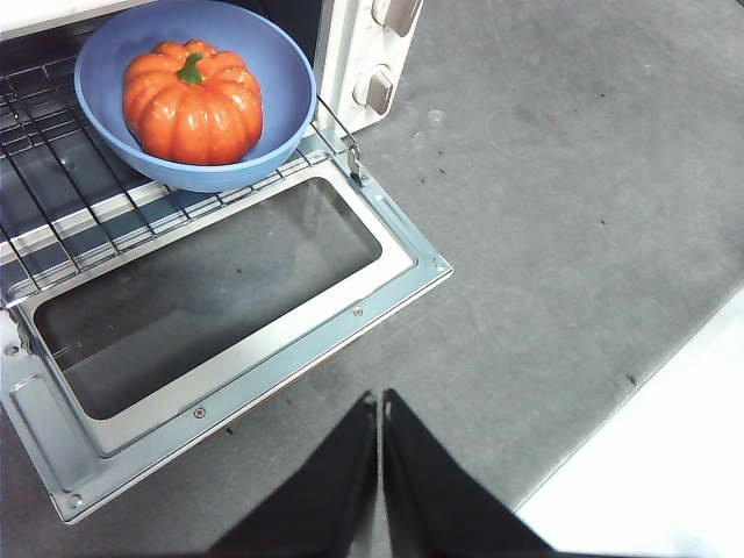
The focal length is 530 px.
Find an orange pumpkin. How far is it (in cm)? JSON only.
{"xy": [192, 95], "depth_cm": 30.1}
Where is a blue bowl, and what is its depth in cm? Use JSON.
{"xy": [277, 63], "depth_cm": 35.9}
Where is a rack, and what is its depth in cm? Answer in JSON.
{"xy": [78, 208], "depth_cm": 38.0}
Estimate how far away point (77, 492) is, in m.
0.28
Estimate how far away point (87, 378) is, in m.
0.35
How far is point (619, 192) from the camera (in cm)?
54.7
